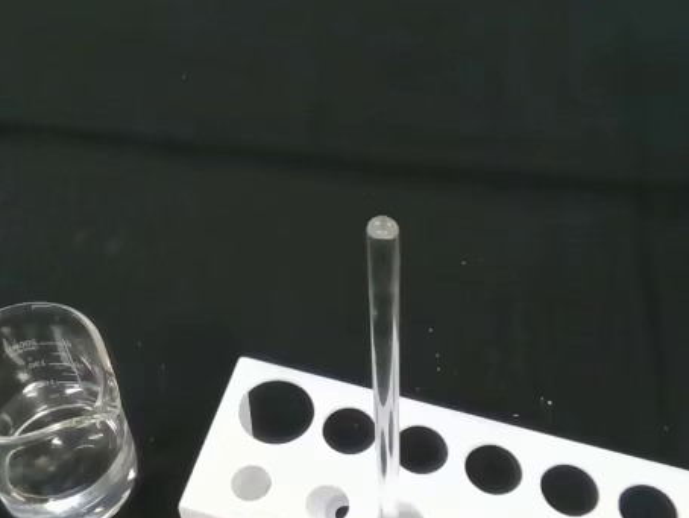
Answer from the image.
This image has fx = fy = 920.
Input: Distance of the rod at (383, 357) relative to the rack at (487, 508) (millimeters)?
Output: ~117 millimeters
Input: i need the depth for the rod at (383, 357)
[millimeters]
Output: ~260 millimeters
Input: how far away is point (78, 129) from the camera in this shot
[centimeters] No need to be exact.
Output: ~60 centimeters
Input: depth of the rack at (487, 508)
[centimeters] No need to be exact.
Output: ~35 centimeters
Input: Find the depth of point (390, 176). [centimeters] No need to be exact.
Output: ~57 centimeters
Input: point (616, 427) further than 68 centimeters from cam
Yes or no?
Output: no
